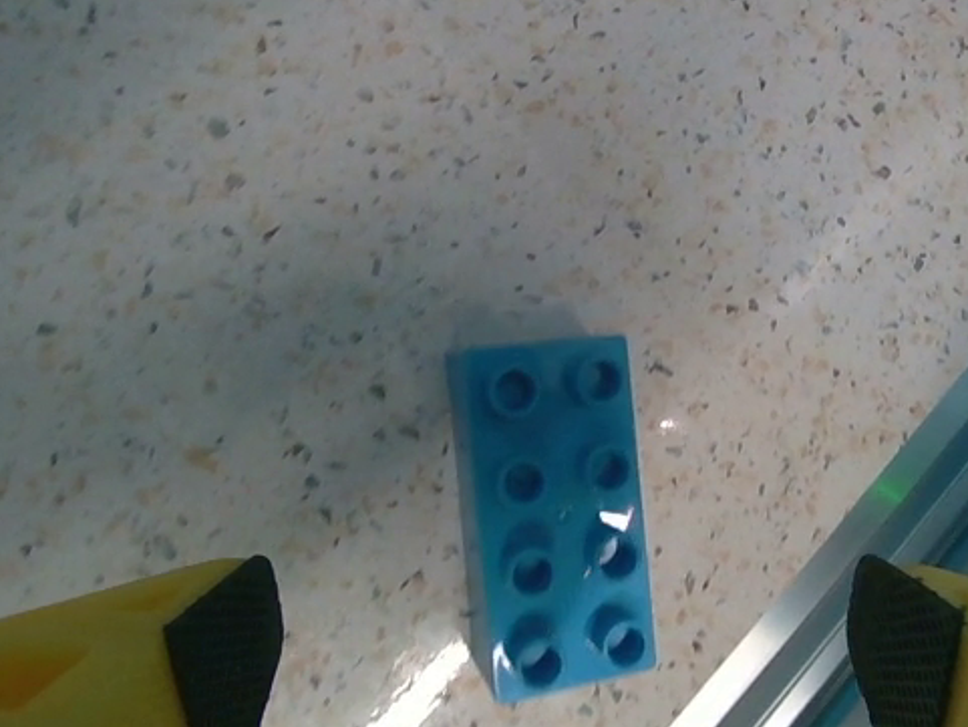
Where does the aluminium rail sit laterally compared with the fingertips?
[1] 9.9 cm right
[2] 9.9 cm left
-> [1] 9.9 cm right
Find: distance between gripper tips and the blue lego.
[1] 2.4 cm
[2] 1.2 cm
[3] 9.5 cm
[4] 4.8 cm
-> [4] 4.8 cm
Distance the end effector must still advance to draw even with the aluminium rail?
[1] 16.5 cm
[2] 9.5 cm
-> [2] 9.5 cm
